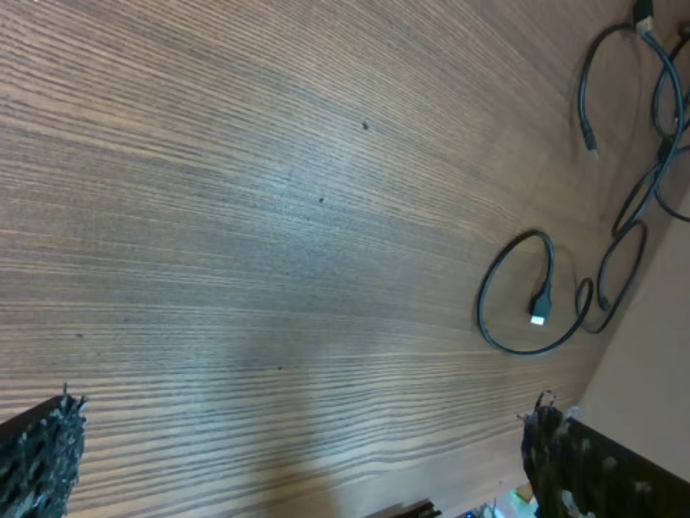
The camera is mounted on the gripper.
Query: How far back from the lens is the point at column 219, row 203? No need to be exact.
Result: roughly 26 centimeters
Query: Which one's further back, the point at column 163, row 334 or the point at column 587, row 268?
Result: the point at column 587, row 268
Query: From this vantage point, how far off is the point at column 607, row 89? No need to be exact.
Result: roughly 49 centimeters
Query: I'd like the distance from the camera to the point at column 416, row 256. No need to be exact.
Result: roughly 39 centimeters
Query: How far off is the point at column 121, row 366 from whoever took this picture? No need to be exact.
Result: roughly 25 centimeters
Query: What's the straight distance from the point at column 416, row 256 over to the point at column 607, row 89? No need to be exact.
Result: roughly 29 centimeters
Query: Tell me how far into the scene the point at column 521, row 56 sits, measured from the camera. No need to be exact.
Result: roughly 38 centimeters
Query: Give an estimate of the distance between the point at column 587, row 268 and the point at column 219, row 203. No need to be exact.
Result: roughly 55 centimeters
